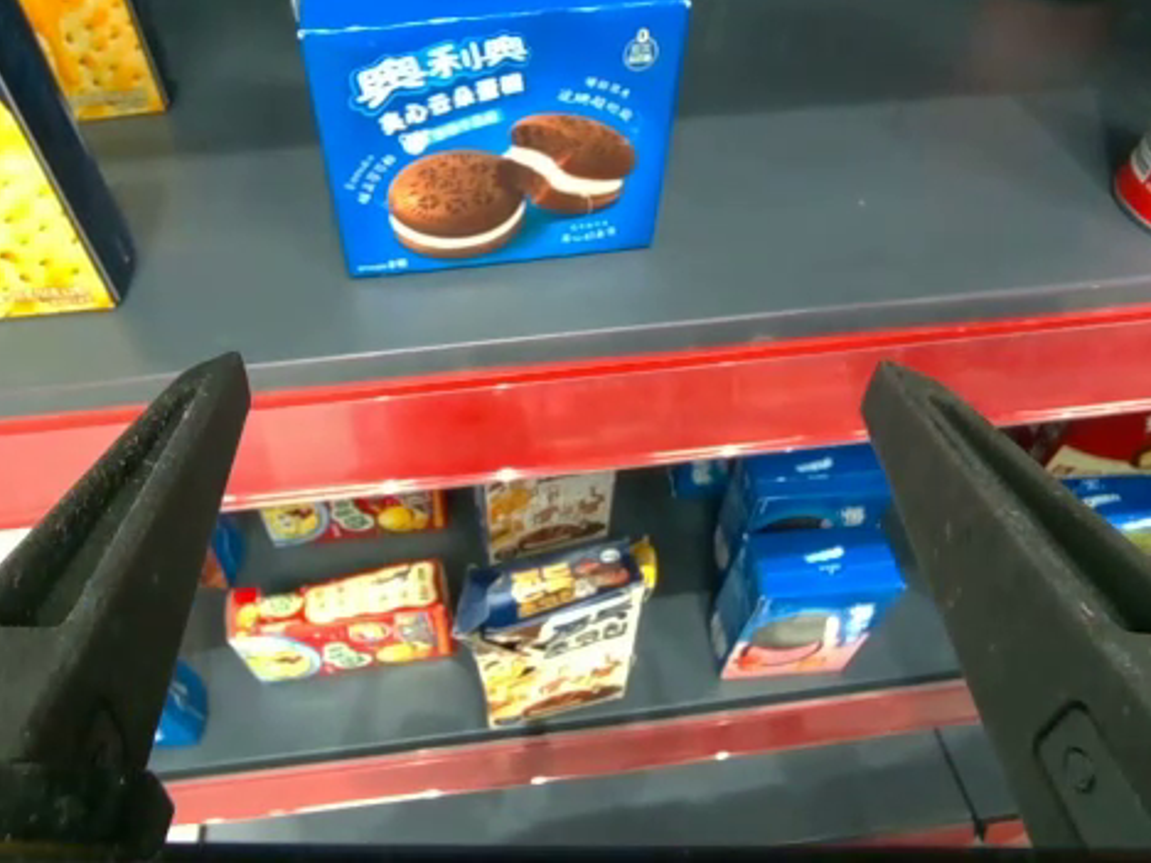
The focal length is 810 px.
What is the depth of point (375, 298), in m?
0.274
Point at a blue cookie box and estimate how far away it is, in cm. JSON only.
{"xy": [439, 60], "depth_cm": 22.5}
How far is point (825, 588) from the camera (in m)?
0.515
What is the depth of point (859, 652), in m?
0.613
